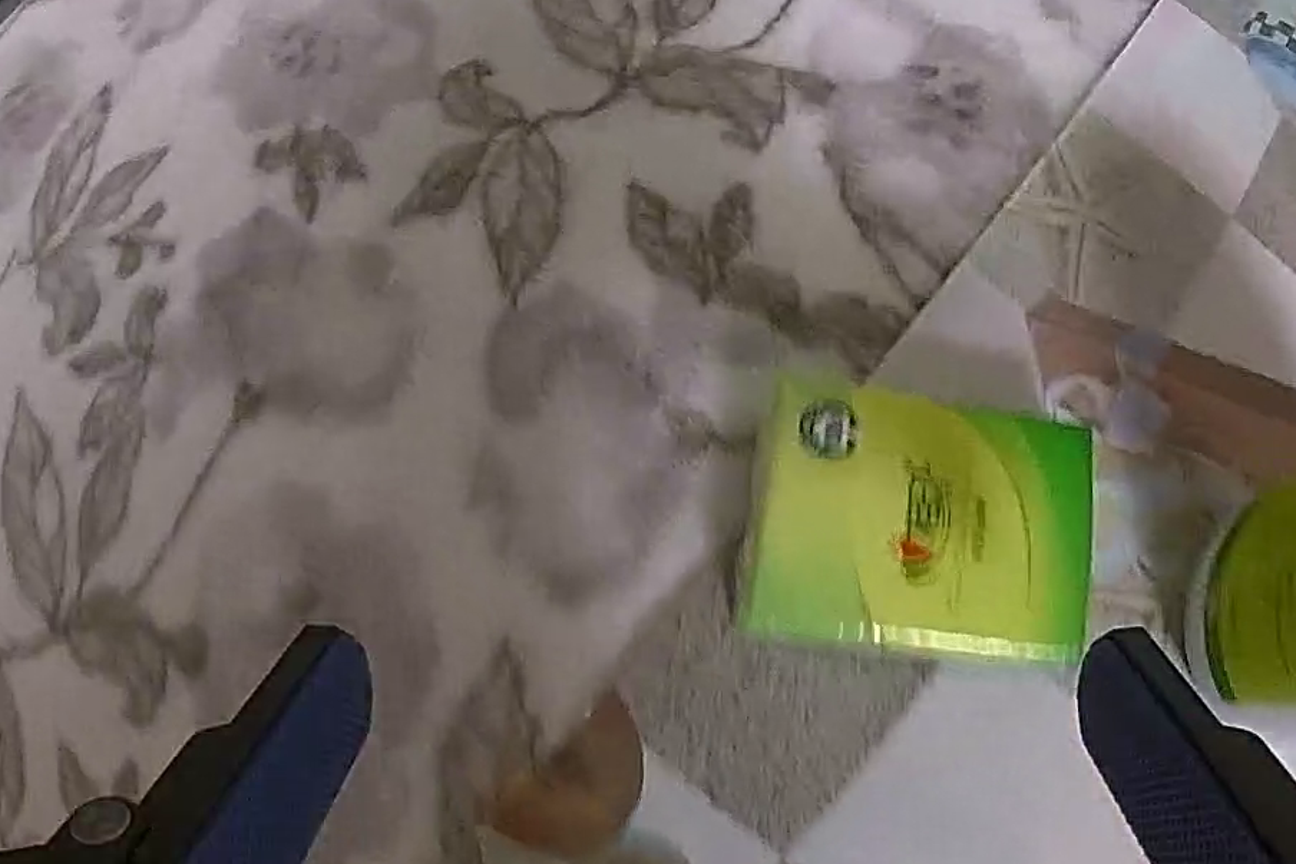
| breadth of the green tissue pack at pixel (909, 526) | 4 cm |
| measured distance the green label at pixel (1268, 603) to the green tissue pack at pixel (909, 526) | 7 cm |
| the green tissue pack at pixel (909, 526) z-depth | 15 cm |
